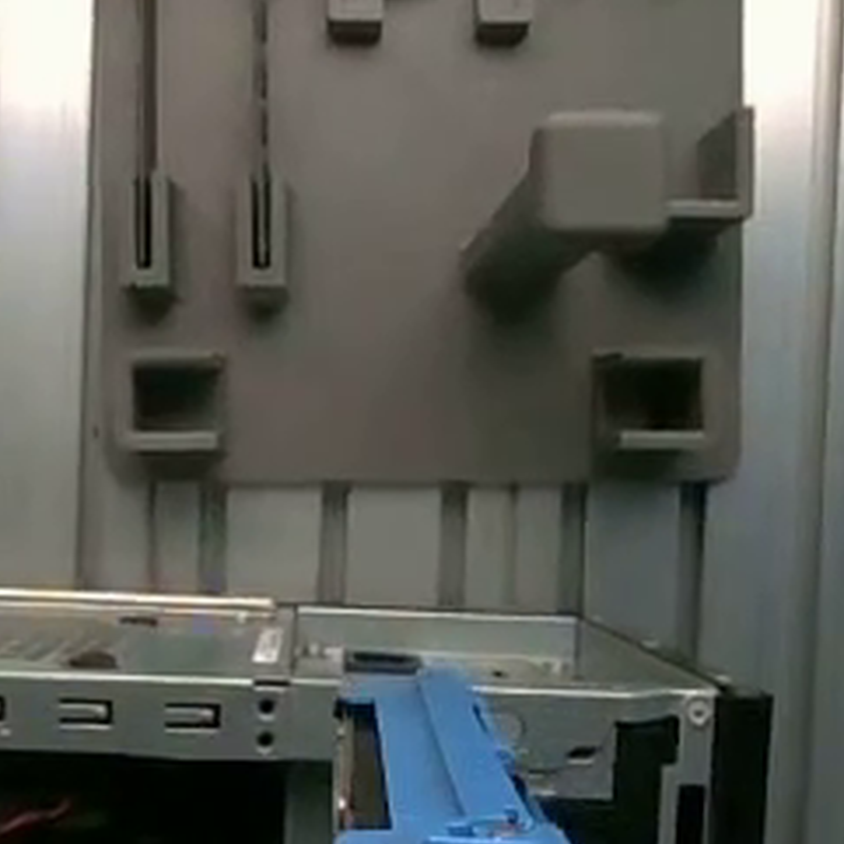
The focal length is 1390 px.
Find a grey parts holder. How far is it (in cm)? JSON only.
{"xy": [425, 120], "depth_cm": 44.4}
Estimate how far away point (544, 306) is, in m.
0.449
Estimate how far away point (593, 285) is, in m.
0.449
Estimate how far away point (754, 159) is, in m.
0.415
